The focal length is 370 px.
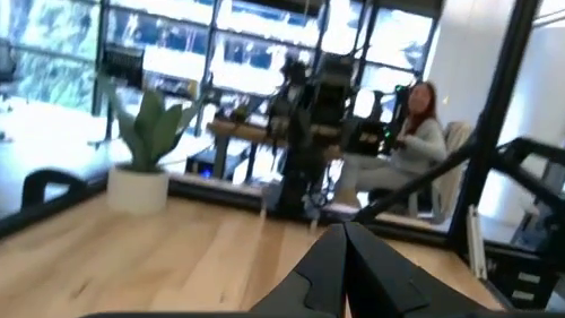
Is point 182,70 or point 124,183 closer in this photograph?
point 124,183

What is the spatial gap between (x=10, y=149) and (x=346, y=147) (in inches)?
149.09

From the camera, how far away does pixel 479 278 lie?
0.611 metres

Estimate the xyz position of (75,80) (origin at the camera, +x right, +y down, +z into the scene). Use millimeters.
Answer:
(-2137, -802, 3963)

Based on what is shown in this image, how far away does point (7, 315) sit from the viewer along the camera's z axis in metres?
0.342

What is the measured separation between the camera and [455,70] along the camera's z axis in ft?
11.769

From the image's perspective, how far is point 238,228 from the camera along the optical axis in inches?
25.53

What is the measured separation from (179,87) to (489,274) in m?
3.559

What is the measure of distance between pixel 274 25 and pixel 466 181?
3.235 meters

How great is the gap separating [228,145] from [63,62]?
2.710m

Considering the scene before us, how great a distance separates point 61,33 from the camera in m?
3.887

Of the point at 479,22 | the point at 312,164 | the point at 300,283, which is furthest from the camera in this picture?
the point at 479,22

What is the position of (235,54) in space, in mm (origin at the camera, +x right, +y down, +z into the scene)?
(-453, -1021, 3700)

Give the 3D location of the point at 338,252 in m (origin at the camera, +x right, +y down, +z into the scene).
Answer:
(0.013, 0.021, 0.081)

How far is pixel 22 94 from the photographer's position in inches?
158.75

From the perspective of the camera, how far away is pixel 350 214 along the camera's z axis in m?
0.745

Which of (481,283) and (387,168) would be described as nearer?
(481,283)

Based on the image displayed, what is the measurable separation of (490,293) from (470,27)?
3.650 meters

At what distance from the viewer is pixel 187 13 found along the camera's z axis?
369.3cm

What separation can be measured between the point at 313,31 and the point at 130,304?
3.519 meters

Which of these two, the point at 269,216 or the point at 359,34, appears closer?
the point at 269,216

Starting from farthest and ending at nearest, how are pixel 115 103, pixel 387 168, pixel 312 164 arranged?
pixel 387 168 → pixel 312 164 → pixel 115 103

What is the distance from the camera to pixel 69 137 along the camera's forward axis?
3.907 m
